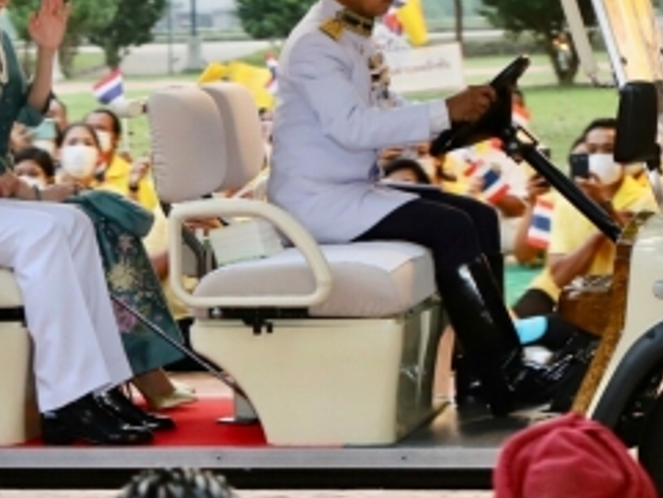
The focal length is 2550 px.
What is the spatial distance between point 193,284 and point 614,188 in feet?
11.7

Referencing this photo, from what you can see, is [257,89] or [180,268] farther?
[257,89]

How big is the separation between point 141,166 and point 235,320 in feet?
18.3

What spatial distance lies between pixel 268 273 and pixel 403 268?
1.26 ft

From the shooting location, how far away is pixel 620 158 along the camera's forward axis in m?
7.02

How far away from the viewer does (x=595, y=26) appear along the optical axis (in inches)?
289

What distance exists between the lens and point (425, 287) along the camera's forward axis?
296 inches

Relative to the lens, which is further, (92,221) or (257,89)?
(257,89)

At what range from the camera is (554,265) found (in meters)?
9.93

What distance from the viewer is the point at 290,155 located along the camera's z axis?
24.9 ft

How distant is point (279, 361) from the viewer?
7.31m

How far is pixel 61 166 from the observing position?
1257 cm

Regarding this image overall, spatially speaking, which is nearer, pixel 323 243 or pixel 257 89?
pixel 323 243

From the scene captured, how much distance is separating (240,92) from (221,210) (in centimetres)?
93

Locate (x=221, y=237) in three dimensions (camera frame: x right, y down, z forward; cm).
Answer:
(-33, -3, 772)

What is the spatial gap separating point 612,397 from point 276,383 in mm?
948

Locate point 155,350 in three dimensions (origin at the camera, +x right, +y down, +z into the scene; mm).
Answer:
(-539, 312, 7814)

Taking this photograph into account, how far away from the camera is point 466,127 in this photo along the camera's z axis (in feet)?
24.2

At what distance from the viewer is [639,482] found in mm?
3335

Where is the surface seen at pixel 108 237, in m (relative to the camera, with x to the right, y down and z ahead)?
(-0.68, -0.03, 7.82)

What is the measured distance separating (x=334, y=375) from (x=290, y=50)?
1.02 metres
